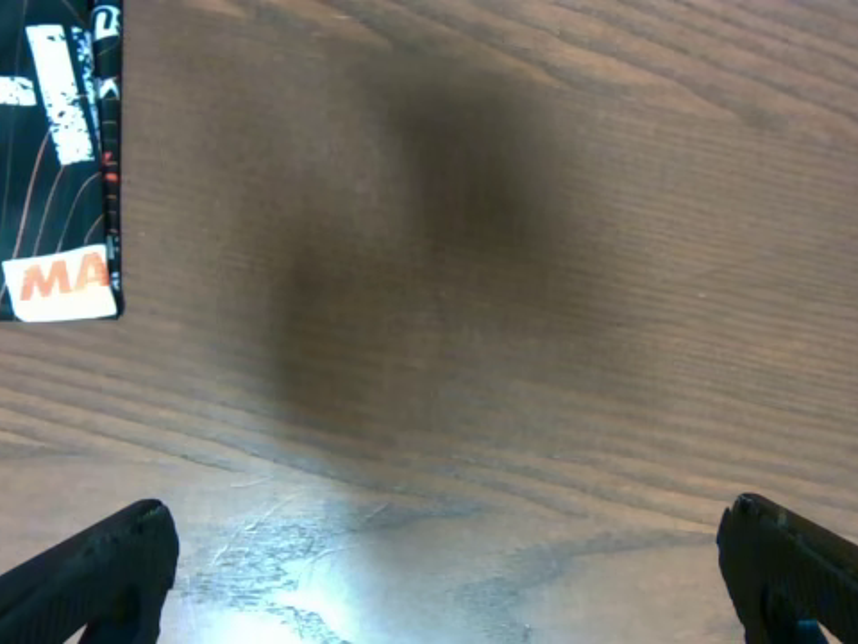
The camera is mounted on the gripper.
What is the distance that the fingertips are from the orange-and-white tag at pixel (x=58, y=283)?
7.1 in.
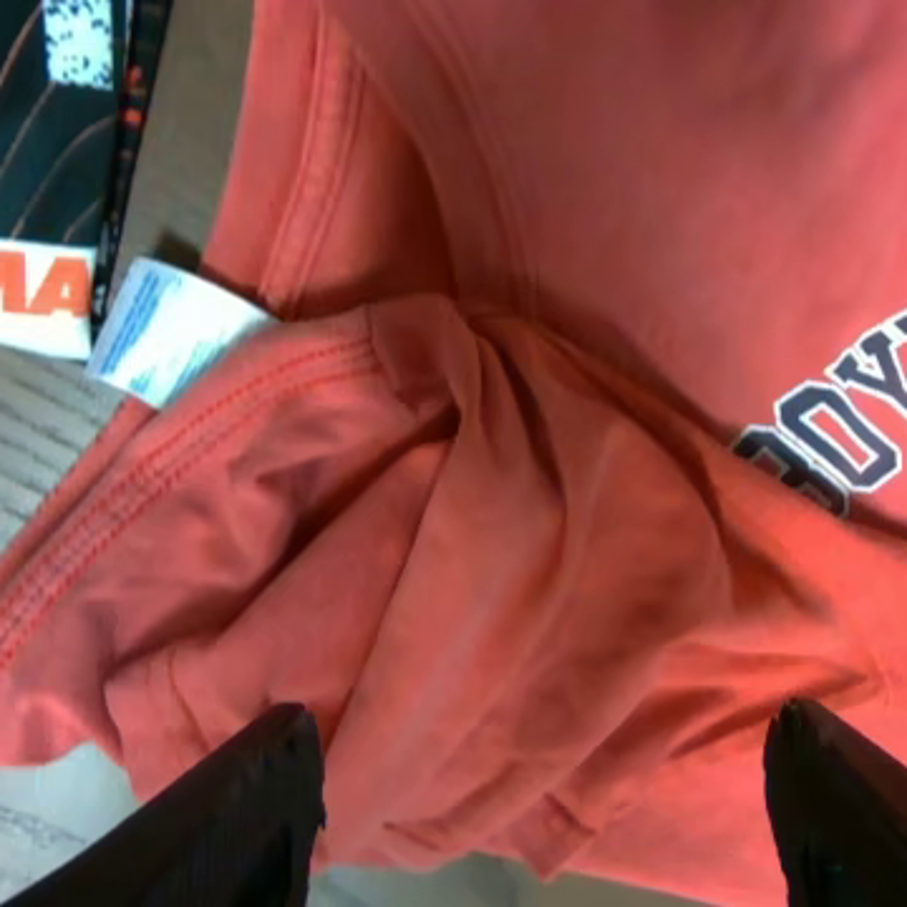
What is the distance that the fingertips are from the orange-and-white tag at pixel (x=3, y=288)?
5.8 in.
